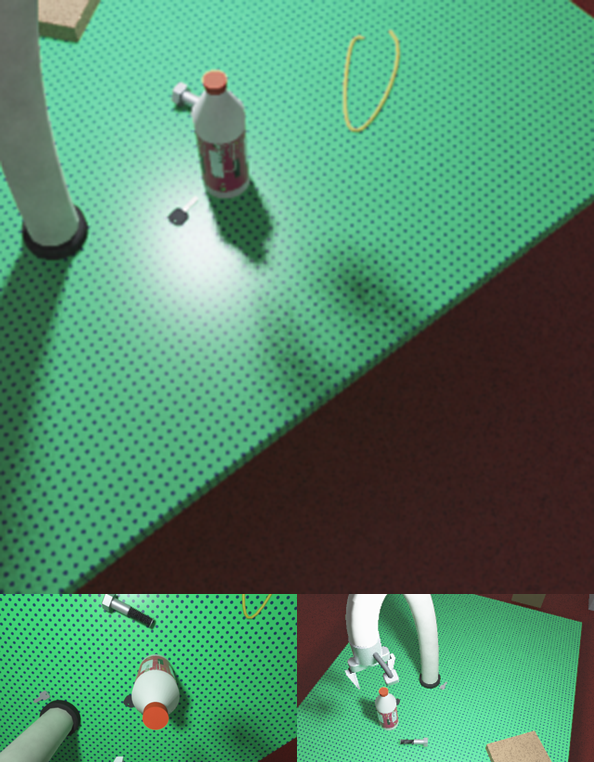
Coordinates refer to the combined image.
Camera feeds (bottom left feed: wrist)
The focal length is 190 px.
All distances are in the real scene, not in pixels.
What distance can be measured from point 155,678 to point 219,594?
22.6 cm

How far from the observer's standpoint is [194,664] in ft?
1.321

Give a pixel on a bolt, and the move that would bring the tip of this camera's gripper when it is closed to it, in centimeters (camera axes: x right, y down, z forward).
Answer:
(124,609), offset (-7.5, -16.8, 25.2)

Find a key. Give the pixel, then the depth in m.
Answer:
(128, 701), 0.432 m

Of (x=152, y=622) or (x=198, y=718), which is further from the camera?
(x=198, y=718)

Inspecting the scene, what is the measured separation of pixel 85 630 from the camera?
1.274 ft

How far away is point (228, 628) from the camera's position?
1.238 feet

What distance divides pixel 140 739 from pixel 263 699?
29.9cm

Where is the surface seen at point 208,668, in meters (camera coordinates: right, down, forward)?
(0.128, -0.020, 0.405)

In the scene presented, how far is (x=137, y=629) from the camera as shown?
1.261 ft

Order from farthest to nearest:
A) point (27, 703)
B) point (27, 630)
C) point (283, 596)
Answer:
point (27, 703), point (27, 630), point (283, 596)

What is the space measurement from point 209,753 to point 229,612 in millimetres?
333

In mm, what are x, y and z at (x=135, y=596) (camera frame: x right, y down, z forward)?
(-25, -157, 365)

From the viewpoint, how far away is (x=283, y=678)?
0.405 meters

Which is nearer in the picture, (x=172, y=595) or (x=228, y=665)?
(x=172, y=595)

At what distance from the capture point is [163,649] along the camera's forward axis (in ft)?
1.296

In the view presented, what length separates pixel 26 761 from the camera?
28.1 cm

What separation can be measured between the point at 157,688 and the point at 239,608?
25.0cm

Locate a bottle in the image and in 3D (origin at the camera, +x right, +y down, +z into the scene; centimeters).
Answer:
[155, 691], at (0.9, 1.7, 24.3)

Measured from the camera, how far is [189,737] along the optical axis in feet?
1.510
